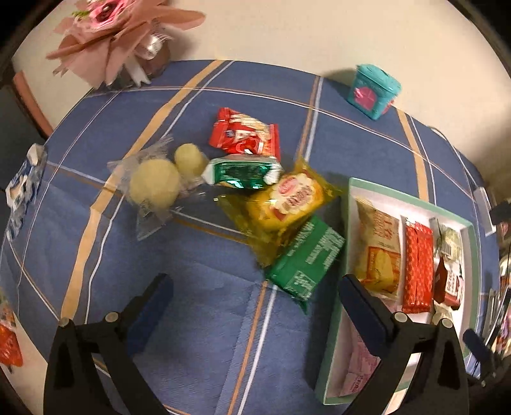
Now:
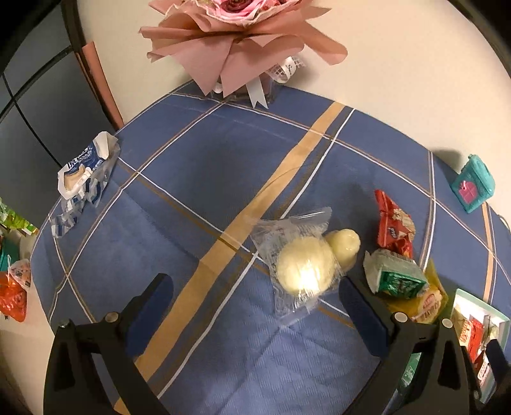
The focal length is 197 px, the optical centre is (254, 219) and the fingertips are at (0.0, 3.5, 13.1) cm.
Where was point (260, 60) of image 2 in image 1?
[129, 48]
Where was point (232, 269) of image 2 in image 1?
[111, 206]
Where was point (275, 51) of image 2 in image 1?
[138, 37]
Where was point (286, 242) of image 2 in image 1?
[132, 169]
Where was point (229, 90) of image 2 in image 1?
[110, 79]
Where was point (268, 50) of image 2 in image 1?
[134, 38]
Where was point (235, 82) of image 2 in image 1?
[114, 71]
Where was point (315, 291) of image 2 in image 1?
[152, 197]
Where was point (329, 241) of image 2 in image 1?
[172, 159]
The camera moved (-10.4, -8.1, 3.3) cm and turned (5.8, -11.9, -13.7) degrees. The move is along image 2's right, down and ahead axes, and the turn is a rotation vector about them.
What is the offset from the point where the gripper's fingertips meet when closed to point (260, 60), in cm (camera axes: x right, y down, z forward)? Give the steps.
Match in image 1: (129, 48)
Lens distortion: too large to triangulate
Depth ≈ 20.2 cm
Right of the camera ≈ 0.7 cm
Down from the camera ≈ -21.6 cm
From the fingertips = (right, down, depth) - fingertips = (0.7, -21.6, 20.2) - (0.0, 3.5, 13.1) = (0.7, -25.1, 7.1) cm
Between the fingers? no
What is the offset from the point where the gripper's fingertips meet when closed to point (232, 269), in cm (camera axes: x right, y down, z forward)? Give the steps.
Match in image 1: (111, 206)
Lens distortion: too large to triangulate
Depth ≈ 19.5 cm
Right of the camera ≈ -2.2 cm
Down from the camera ≈ 5.1 cm
From the fingertips = (right, down, depth) - fingertips = (-2.2, 5.1, 19.5) - (0.0, 3.5, 13.1) = (-2.2, 1.6, 6.4) cm
Between the fingers? no
